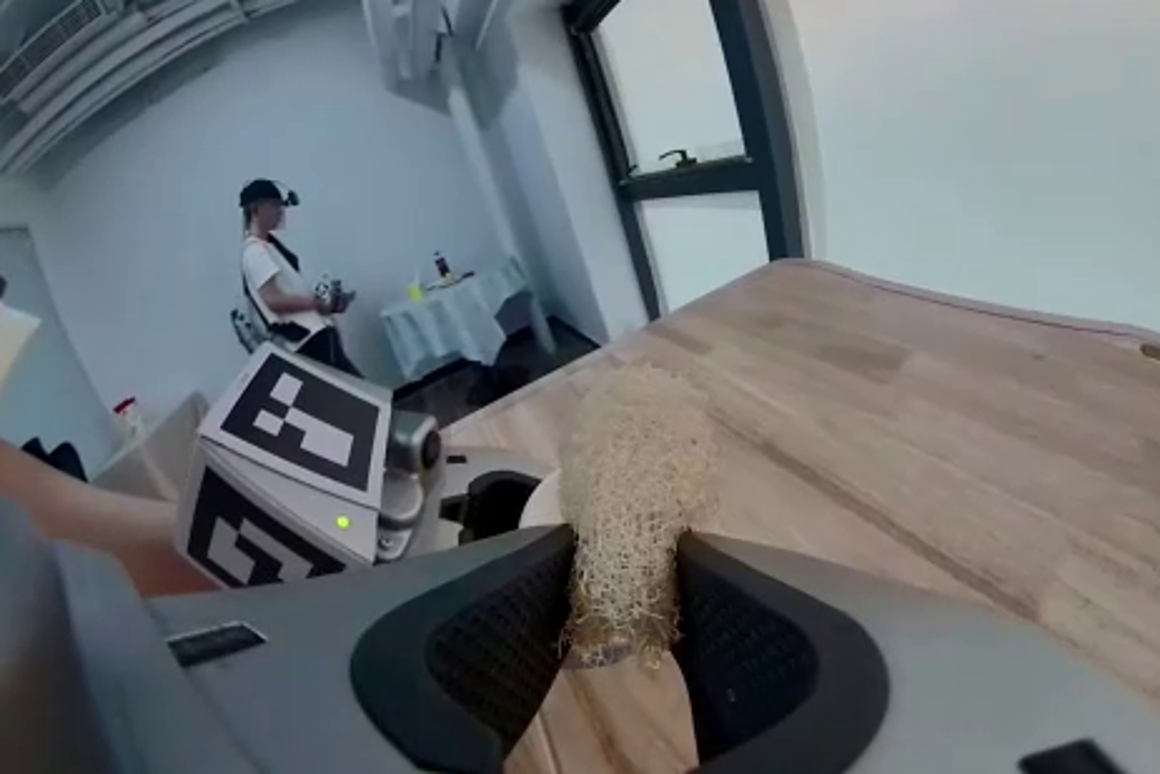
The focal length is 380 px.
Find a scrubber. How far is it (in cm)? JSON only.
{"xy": [632, 449], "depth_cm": 10.6}
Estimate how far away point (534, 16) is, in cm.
128.4
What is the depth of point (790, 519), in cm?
25.7
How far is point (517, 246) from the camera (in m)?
2.10
